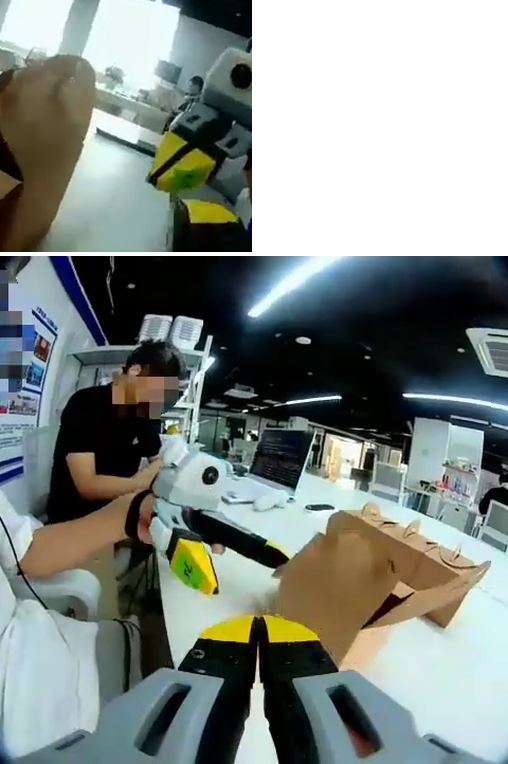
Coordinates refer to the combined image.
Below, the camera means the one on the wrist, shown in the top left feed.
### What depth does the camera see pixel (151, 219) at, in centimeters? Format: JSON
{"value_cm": 30.2}

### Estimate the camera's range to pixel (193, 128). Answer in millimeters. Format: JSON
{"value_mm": 221}

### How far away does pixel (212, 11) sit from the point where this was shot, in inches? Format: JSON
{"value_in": 161.8}

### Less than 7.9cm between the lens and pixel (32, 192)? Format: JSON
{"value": false}

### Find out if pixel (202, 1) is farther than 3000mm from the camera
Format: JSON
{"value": true}

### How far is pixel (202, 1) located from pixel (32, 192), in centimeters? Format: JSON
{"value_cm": 472.9}

